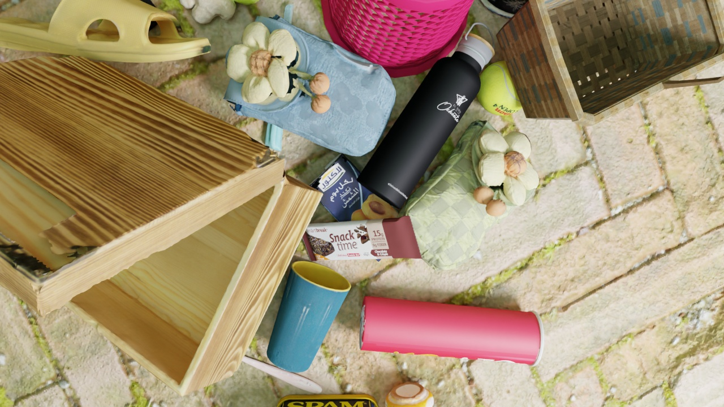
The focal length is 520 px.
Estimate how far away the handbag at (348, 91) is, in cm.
58.4
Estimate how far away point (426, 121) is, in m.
0.568
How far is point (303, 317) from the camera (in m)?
0.608
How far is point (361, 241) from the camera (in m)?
0.616
